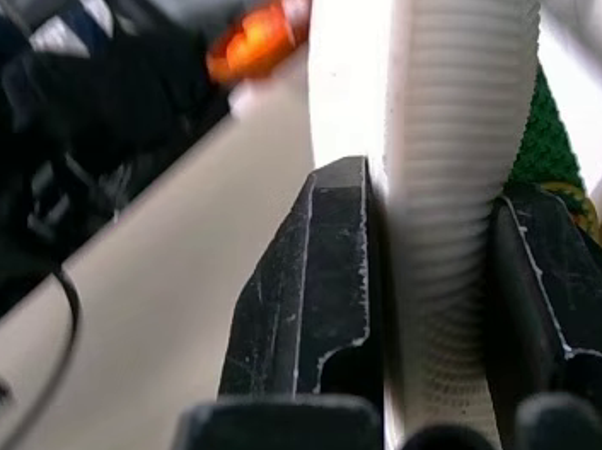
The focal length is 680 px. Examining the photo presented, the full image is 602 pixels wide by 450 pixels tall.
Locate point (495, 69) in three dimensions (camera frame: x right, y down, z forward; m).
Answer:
(0.023, -0.019, 0.078)

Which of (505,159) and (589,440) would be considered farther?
(505,159)

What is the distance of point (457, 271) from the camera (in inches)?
3.17

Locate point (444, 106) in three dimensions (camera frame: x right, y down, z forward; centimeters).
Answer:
(1.7, -1.4, 7.7)

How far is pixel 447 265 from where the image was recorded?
8.0 centimetres

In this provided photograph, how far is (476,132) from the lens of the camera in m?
0.078

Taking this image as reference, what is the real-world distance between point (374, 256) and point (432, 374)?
22mm

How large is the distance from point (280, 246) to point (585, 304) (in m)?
0.033

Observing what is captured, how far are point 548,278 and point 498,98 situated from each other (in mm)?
23

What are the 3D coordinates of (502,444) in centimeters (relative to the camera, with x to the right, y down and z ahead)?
(2.3, 2.5, 7.7)

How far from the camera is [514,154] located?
0.265 ft

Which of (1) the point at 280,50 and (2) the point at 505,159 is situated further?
(1) the point at 280,50

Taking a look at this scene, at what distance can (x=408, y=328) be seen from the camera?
83 mm

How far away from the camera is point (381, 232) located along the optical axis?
80 millimetres

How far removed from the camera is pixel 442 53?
77 mm

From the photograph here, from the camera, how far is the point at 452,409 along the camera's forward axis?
0.088m

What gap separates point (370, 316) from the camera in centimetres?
6.4

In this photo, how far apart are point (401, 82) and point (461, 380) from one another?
0.038 metres

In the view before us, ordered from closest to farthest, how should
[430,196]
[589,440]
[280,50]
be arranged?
[589,440] < [430,196] < [280,50]

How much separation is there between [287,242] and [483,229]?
0.93 inches

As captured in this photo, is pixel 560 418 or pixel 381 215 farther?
pixel 381 215

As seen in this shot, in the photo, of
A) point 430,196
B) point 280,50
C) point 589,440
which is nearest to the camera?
point 589,440

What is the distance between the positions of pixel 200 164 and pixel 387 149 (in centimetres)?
56.8
